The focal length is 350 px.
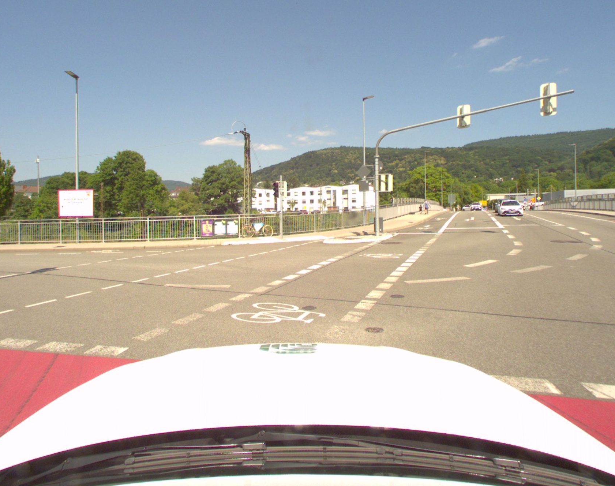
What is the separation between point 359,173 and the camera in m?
18.7

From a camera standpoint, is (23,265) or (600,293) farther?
(23,265)

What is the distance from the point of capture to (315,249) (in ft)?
45.4

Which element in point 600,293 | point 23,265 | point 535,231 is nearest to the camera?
point 600,293

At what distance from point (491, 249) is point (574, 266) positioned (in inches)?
145

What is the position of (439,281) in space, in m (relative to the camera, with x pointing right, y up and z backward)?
(2.55, -0.72, -7.26)

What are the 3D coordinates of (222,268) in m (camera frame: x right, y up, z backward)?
(-2.27, -0.65, -9.33)

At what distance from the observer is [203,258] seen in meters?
11.6

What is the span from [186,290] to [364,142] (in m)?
21.4

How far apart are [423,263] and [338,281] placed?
3.19 meters

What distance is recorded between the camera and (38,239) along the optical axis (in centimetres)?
1887

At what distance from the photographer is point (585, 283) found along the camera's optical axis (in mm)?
6931

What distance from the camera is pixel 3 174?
63.7ft

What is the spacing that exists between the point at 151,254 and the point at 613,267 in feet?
44.9

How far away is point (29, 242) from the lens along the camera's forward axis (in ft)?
62.3

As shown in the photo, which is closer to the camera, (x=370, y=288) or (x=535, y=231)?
(x=370, y=288)

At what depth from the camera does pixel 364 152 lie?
83.8ft

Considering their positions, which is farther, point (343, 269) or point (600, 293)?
point (343, 269)

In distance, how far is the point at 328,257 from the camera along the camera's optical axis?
1134 cm

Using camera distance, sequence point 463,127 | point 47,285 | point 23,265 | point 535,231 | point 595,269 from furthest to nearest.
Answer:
point 535,231 > point 463,127 > point 23,265 > point 595,269 > point 47,285

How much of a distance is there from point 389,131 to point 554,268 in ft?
36.2

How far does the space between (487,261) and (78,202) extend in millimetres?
19526

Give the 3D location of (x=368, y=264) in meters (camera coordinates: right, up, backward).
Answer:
(1.59, -0.52, -9.71)
